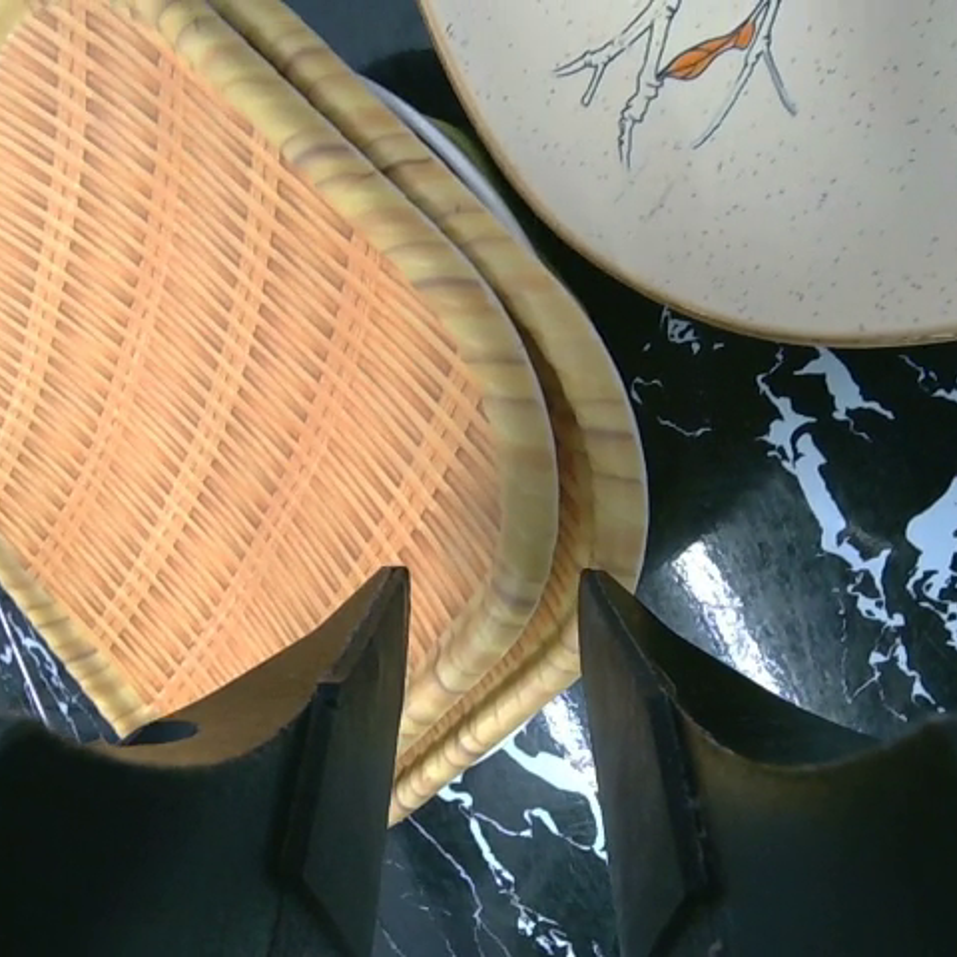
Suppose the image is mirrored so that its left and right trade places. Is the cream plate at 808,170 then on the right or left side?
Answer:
Left
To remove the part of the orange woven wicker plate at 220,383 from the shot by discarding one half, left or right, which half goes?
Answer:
Left
